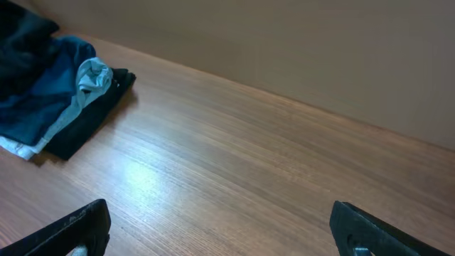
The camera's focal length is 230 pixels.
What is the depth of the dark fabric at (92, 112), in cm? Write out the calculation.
Physical size ≈ 25.8 cm
Opposite edges: (55, 155), (128, 72)
Size in the image = √((128 - 55)² + (155 - 72)²) = 111 px
Distance = focal length × physical size / size in the image = 230 × 25.8 / 111 = 53.5 cm
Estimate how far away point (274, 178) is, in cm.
43.4
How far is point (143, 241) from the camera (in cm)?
40.1
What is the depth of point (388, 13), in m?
0.287
